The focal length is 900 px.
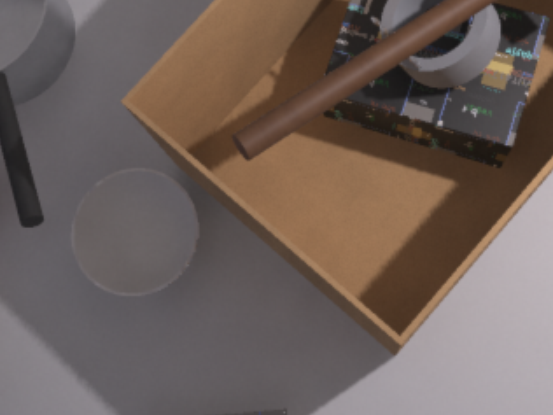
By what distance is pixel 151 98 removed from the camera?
778 mm

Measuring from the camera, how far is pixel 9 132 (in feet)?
2.861

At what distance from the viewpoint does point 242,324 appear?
3.015ft

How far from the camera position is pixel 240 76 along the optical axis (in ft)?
2.989

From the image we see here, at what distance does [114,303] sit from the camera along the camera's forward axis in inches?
36.91

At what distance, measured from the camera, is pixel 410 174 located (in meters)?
0.928

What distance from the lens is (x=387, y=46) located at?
0.740 m

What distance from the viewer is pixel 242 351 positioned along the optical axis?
914mm

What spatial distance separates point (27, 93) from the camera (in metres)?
0.975
